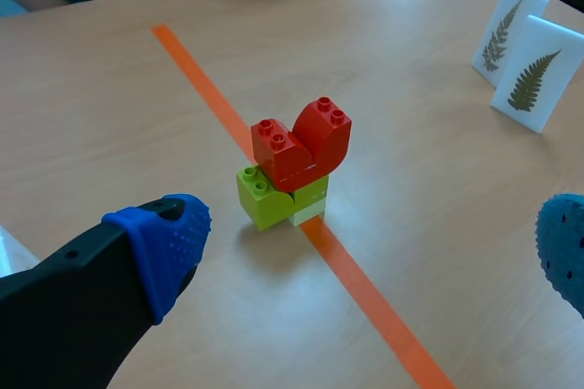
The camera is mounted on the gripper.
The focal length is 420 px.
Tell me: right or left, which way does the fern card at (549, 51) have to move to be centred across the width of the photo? Left.
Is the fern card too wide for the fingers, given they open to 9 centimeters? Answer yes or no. No.
